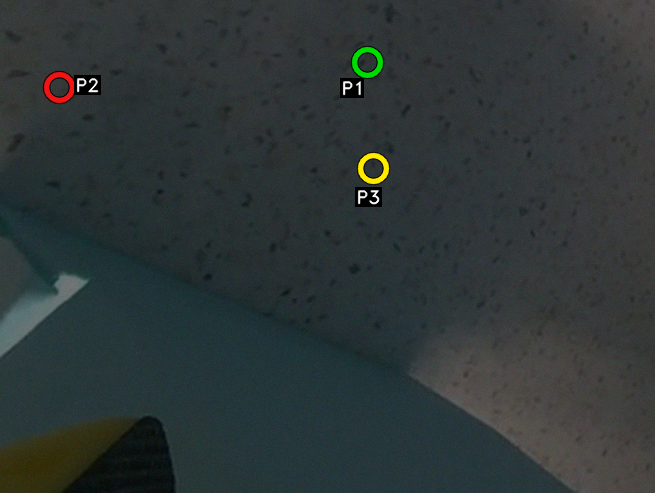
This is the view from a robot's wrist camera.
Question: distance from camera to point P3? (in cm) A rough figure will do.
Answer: 25

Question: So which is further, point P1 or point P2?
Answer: point P1

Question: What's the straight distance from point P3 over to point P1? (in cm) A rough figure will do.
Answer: 3

